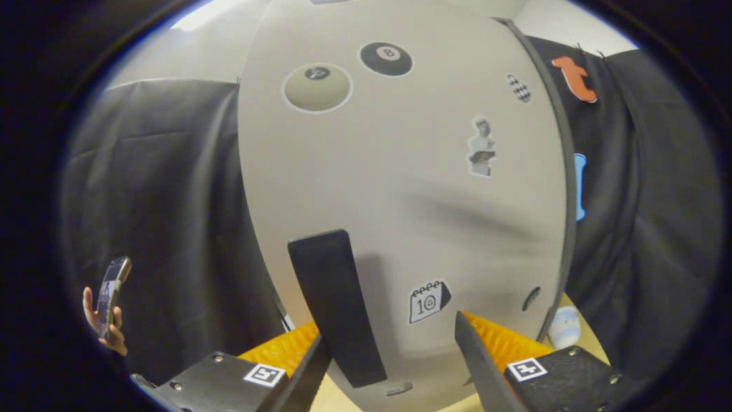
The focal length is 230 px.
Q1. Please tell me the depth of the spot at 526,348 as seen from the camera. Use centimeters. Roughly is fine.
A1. 7 centimeters

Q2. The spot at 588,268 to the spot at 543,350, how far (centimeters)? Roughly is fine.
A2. 108 centimeters

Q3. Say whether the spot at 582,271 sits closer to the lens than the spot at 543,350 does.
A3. no

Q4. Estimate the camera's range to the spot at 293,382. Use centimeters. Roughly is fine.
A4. 6 centimeters

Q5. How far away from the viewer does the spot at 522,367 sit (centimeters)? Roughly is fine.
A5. 5 centimeters

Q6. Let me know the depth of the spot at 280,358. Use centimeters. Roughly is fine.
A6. 8 centimeters

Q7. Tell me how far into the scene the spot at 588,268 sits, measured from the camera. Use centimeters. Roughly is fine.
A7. 61 centimeters

